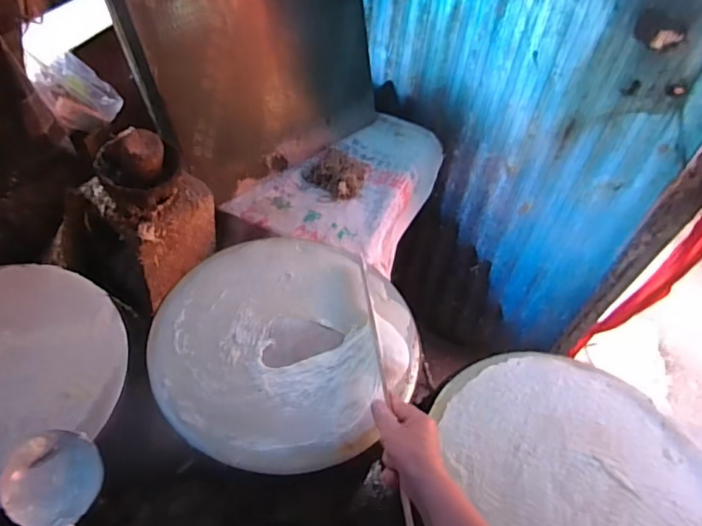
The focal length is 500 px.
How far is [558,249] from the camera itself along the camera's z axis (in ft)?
4.244

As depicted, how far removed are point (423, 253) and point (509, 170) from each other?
1.367ft

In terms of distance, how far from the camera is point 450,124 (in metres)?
1.249

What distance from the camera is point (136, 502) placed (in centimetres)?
81.9

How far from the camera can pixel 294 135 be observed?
1116 millimetres

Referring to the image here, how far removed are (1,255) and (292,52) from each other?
29.13 inches

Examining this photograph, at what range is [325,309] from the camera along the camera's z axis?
73.4 centimetres

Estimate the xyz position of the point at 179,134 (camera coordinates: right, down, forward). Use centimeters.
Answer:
(-33.3, -24.5, 94.3)

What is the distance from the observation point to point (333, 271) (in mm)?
782

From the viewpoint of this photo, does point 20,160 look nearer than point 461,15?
Yes

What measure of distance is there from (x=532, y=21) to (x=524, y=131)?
0.706 ft

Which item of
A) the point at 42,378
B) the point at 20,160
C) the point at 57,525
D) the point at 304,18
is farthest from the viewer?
the point at 304,18

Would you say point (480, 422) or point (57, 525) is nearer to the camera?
point (57, 525)

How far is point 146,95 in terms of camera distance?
1.004 m

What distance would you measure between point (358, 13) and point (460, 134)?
35.4 centimetres

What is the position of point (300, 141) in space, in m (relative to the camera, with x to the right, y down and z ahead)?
(-0.120, -0.267, 1.132)

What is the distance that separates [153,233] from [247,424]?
43.1 cm

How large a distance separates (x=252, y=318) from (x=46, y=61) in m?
0.632

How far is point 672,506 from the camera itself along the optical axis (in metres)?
0.664

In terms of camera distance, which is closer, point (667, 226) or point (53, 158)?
point (53, 158)

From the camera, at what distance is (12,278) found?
2.292ft

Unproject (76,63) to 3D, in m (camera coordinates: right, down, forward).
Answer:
(-0.526, -0.380, 0.918)

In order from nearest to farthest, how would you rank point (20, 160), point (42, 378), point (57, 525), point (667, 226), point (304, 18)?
point (57, 525) → point (42, 378) → point (20, 160) → point (304, 18) → point (667, 226)
